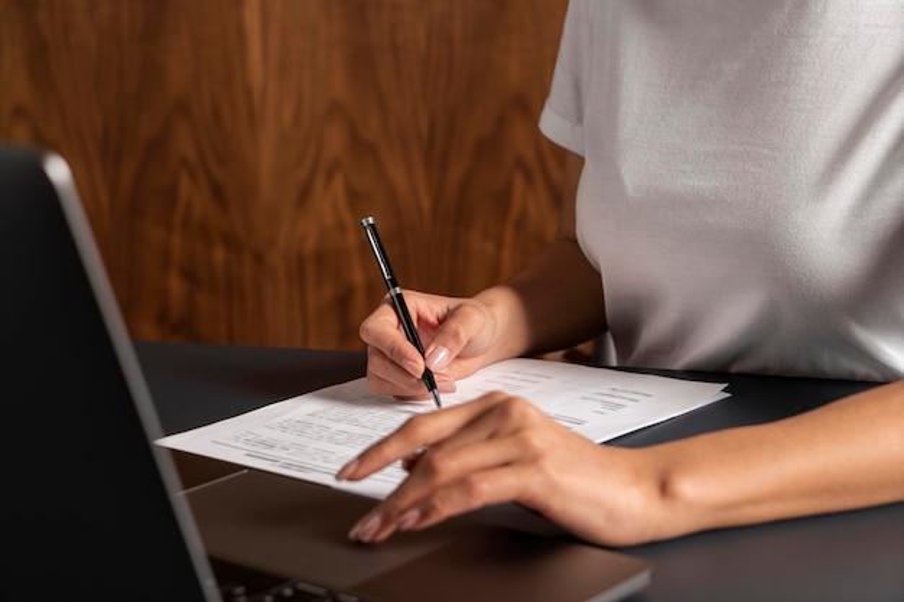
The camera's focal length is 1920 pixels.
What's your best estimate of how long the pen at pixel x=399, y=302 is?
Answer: Maybe 0.4ft.
